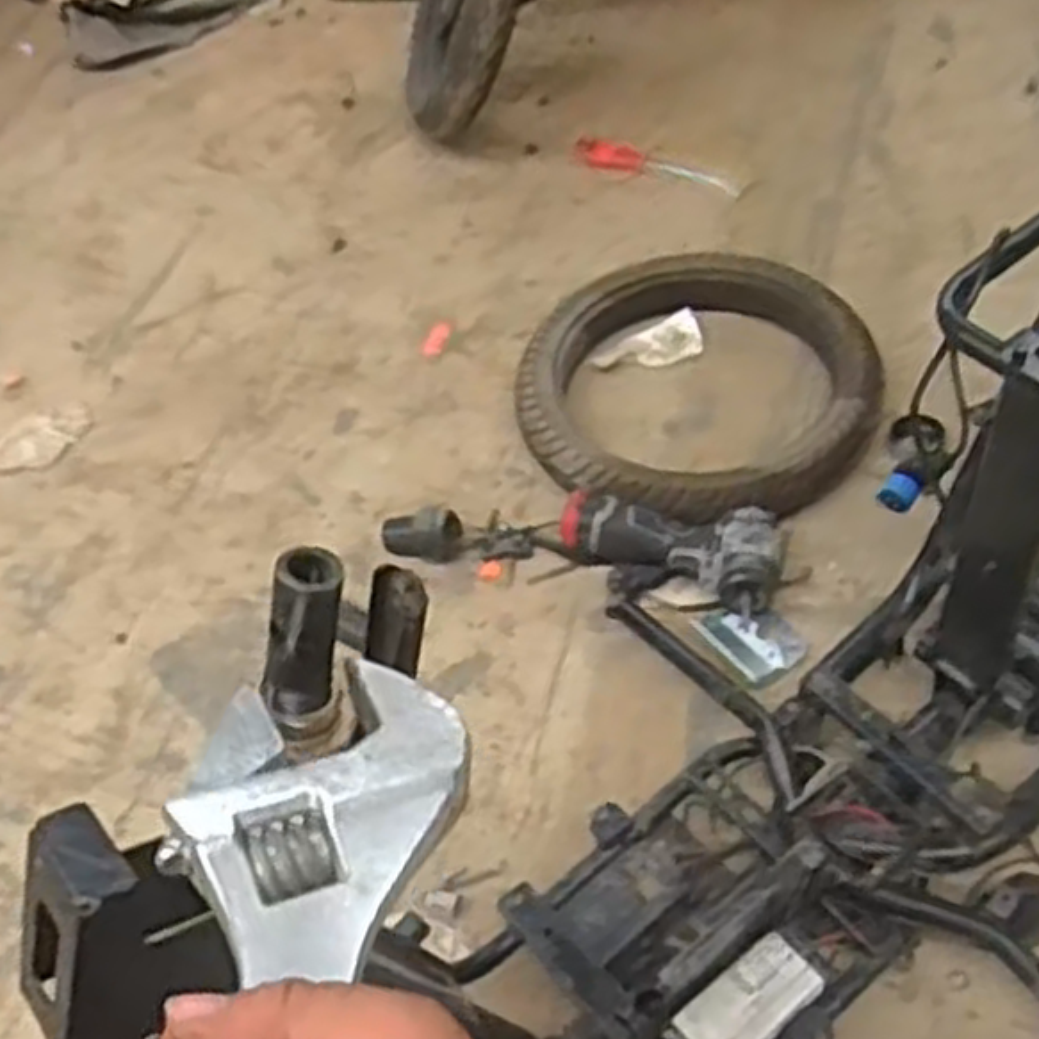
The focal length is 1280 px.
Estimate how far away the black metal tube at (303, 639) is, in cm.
44.9
